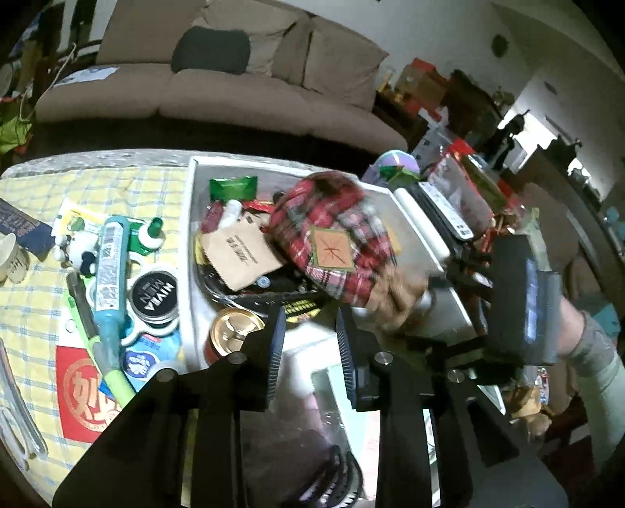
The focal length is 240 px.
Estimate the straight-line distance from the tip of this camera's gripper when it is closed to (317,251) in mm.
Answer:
84

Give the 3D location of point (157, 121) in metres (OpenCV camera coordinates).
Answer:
(-0.550, -0.468, 0.643)

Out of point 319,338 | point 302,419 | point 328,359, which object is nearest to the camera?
point 302,419

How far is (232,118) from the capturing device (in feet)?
2.471

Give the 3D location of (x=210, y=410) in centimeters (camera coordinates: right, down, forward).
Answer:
(-2.7, 4.3, 5.1)

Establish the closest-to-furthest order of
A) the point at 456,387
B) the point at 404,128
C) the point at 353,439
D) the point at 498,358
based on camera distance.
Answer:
1. the point at 456,387
2. the point at 498,358
3. the point at 353,439
4. the point at 404,128

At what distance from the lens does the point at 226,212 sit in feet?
0.790

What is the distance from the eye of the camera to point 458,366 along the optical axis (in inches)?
6.45

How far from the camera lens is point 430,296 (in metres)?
0.228

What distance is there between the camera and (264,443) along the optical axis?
0.143 m

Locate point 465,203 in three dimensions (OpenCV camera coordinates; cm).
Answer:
(30.7, -9.8, 40.4)

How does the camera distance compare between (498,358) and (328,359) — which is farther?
(328,359)

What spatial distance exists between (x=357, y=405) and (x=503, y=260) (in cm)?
12.5

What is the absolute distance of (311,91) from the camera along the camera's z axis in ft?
3.751

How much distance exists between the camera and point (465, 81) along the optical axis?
1542 millimetres

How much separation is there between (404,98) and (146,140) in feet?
6.087

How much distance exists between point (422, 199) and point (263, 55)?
1.158 m

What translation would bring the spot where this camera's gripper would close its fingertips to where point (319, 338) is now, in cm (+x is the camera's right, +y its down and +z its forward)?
(1.1, 6.9, 14.6)

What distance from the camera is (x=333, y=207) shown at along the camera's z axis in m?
0.222

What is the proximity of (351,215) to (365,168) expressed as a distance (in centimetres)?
109.2

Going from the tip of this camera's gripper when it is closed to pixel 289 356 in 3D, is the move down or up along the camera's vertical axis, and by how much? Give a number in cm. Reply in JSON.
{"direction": "down", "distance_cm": 6.2}

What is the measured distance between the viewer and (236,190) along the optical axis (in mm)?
260

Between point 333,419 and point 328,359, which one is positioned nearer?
point 333,419

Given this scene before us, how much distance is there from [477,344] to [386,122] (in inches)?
59.09

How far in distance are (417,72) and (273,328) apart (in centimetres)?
222.4

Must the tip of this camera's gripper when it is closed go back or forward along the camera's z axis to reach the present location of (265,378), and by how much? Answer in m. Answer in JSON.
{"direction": "back", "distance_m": 0.060}
